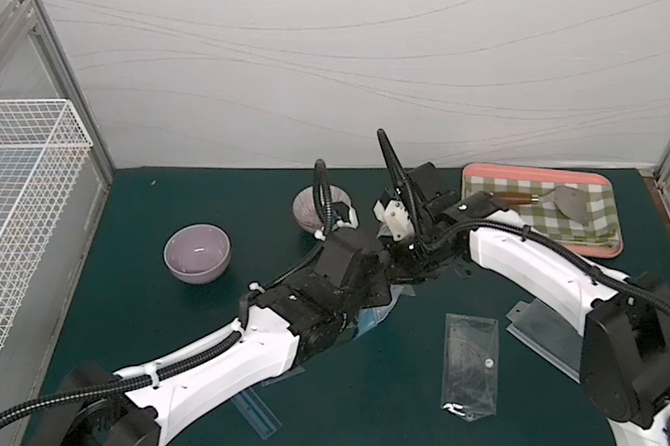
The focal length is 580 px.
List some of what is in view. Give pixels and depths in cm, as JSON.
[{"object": "wooden handled metal scraper", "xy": [572, 202], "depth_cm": 117.5}, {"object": "plain lilac bowl", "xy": [198, 253], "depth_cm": 107.5}]
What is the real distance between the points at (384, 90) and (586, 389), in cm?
71.3
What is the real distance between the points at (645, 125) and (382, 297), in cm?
74.7
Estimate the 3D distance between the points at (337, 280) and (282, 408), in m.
0.355
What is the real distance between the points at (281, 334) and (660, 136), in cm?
98.5
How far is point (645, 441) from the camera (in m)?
0.582
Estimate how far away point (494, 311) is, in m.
1.025
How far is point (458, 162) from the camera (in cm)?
124.6
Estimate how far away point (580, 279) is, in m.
0.588
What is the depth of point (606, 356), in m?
0.541
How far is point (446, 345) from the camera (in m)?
0.979
